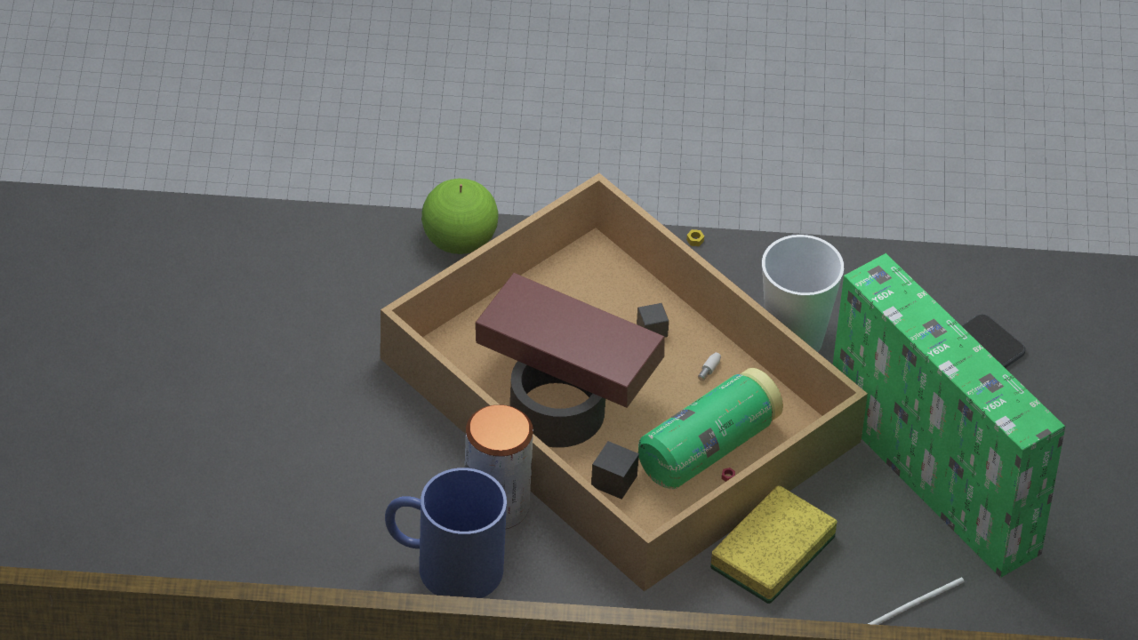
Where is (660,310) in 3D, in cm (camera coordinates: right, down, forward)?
(9.4, -1.0, 465.4)

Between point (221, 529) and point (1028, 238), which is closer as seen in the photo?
point (221, 529)

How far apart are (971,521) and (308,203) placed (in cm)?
80.7

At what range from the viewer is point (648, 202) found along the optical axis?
18.863ft

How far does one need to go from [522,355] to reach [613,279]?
0.652 ft

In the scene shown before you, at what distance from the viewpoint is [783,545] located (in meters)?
4.455

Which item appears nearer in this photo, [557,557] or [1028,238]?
[557,557]

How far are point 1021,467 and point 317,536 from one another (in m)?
0.699

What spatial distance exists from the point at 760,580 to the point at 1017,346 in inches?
17.08

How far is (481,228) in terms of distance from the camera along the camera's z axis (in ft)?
15.391

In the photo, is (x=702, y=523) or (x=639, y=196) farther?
(x=639, y=196)

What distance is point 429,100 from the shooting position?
585.6 centimetres

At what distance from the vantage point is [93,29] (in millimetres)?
5919

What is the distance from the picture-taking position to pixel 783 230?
572.6 centimetres

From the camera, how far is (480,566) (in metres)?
4.389

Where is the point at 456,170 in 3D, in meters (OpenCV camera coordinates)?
(-0.144, -0.192, 5.774)

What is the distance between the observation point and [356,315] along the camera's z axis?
15.328 feet
